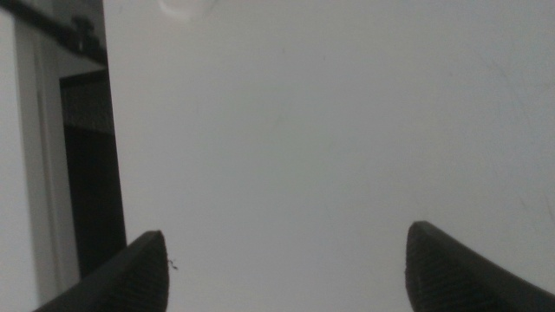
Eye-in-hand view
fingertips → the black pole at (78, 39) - 0.429 m
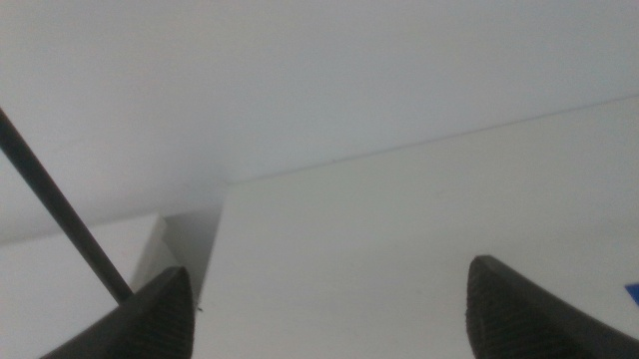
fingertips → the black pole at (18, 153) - 0.383 m
